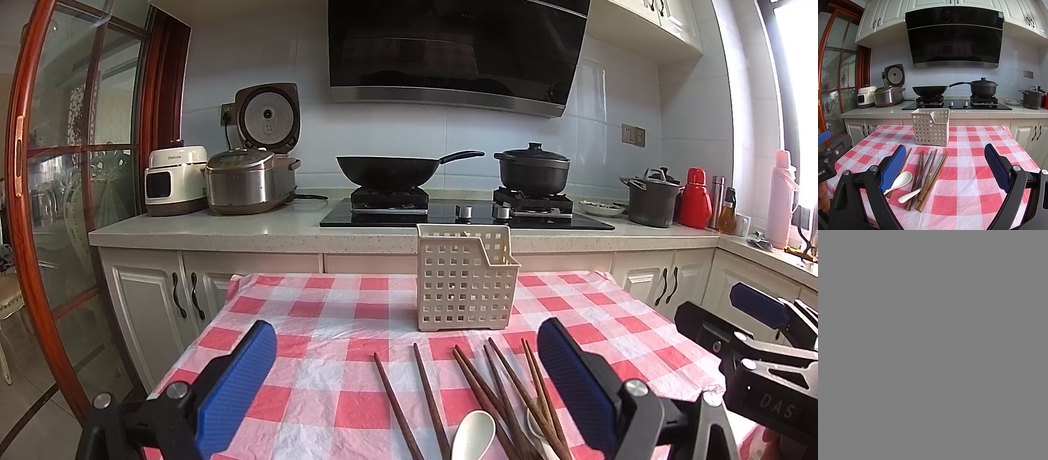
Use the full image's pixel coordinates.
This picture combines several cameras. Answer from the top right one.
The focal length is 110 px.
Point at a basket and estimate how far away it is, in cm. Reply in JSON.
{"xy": [931, 127], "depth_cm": 43.1}
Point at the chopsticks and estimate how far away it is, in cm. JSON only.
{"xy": [927, 173], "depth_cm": 28.3}
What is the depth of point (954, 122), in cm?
66.7
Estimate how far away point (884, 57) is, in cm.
111.4
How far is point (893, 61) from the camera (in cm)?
112.8
